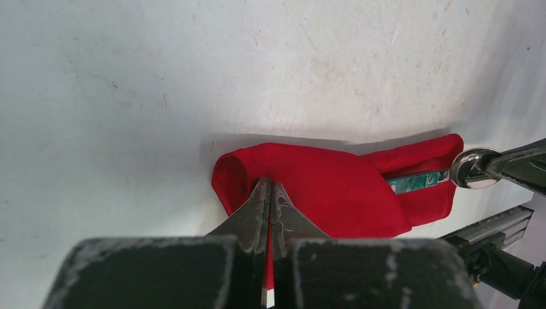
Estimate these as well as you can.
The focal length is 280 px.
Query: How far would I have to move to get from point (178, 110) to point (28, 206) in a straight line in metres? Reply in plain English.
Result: A straight line from point (178, 110) to point (28, 206) would be 0.066 m long.
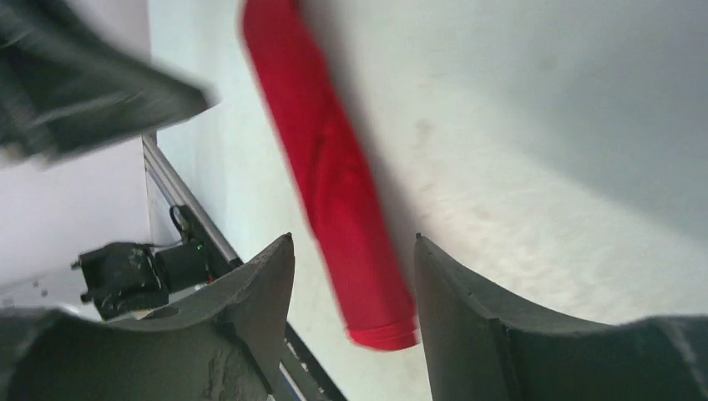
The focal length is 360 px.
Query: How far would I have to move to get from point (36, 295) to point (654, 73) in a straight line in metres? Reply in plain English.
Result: A straight line from point (36, 295) to point (654, 73) would be 0.560 m long.
